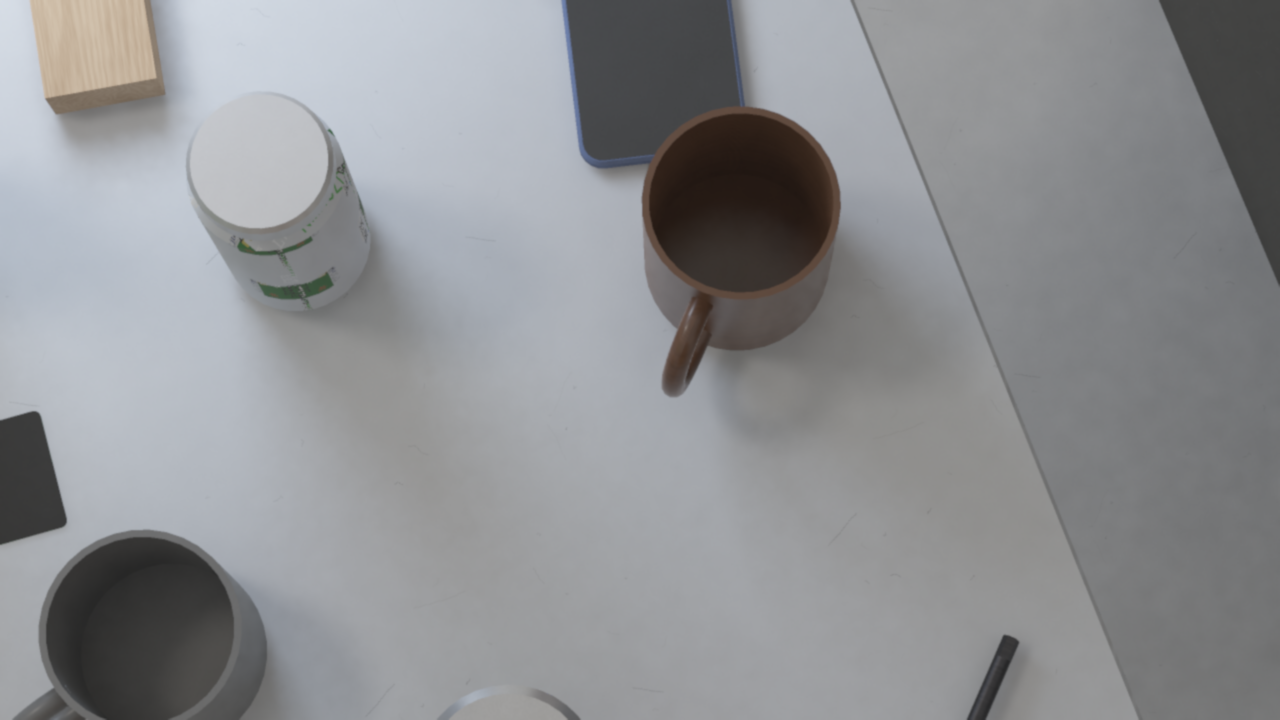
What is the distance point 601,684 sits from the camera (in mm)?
1402

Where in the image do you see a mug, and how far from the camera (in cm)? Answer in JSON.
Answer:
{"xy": [736, 233], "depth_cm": 143.8}

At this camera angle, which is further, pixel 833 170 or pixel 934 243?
pixel 934 243

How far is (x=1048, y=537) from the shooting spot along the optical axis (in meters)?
1.413

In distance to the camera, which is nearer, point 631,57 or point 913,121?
point 631,57

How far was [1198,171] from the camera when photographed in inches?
91.23

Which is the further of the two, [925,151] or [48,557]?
[925,151]

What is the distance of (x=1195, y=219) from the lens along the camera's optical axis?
7.579ft

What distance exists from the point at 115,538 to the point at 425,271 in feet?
0.645

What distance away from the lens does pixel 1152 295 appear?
2.299m

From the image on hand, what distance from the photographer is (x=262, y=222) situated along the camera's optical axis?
130.1cm

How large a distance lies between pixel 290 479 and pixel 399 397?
6.0cm

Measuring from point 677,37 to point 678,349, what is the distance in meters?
0.177

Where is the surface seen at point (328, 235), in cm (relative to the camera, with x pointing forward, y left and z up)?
(134.0, 12.9, 5.2)

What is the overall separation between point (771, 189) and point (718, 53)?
0.066 meters

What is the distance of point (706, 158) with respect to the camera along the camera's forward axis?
1.407m

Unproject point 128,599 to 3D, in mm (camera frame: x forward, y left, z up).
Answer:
(1408, 222, -104)

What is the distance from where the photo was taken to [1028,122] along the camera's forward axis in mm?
2326
